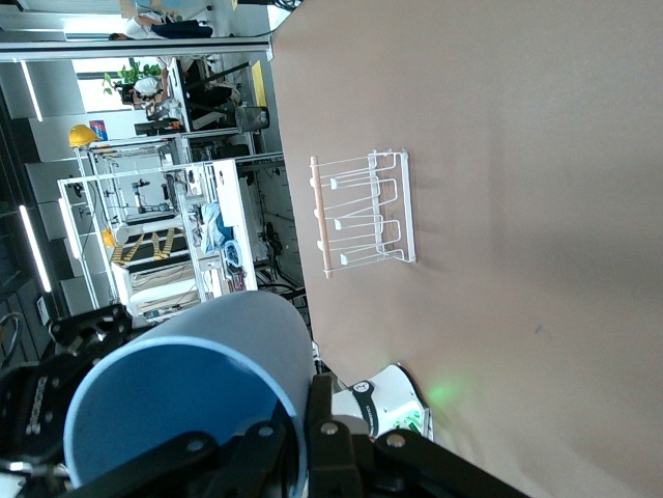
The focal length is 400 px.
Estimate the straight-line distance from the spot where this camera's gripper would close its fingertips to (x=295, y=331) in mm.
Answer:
27

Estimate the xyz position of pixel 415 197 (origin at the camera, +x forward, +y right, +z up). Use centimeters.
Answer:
(80.0, 16.3, 10.5)

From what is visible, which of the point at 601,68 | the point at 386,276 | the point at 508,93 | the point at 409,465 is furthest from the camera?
the point at 386,276

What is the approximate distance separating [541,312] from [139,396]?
56.6 centimetres

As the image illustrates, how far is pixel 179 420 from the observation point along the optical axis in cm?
17.5

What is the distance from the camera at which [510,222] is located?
0.598 m

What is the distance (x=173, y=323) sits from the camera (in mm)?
137

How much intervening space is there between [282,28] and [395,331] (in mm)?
975

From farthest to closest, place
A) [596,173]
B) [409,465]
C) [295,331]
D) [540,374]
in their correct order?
1. [540,374]
2. [596,173]
3. [295,331]
4. [409,465]

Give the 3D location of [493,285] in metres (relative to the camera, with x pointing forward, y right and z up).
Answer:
(0.656, 0.262, -0.058)

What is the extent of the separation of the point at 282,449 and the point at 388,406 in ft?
2.830

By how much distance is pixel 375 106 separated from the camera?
858 mm

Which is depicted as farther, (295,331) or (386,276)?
(386,276)

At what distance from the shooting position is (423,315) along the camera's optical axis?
86.5 centimetres

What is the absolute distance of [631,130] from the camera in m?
0.425

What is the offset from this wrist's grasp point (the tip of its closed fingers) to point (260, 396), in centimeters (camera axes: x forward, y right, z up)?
(4.2, -2.7, -1.5)

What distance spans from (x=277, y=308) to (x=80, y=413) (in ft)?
0.259

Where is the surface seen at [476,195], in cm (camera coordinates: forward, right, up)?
(64.9, 23.0, 8.9)

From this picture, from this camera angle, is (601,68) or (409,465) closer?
(409,465)

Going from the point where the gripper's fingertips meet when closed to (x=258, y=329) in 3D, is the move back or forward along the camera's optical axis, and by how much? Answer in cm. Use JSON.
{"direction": "back", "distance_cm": 1.8}

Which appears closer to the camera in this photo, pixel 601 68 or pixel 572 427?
pixel 601 68

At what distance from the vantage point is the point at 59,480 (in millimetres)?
234

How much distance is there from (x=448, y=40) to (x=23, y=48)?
111.7 cm

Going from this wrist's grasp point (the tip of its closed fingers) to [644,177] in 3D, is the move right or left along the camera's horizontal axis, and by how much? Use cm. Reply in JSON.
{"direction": "right", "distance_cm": 34.3}

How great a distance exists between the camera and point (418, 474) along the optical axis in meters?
0.096

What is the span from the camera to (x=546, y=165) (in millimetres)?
524

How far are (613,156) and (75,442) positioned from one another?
53.7 centimetres
